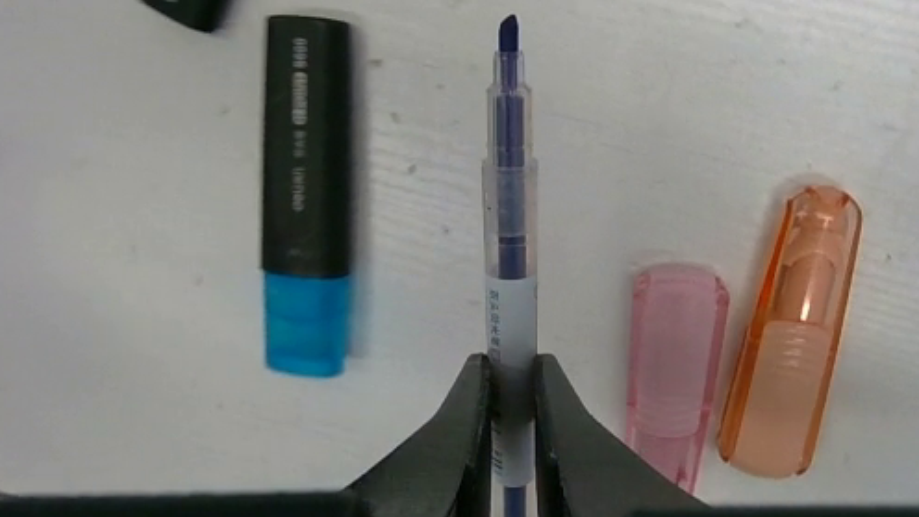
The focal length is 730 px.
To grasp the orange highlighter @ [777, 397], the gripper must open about 2.4 cm.
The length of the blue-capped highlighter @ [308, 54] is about 10.4 cm.
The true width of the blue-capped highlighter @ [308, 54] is 2.4 cm.
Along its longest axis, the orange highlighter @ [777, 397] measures 8.6 cm.
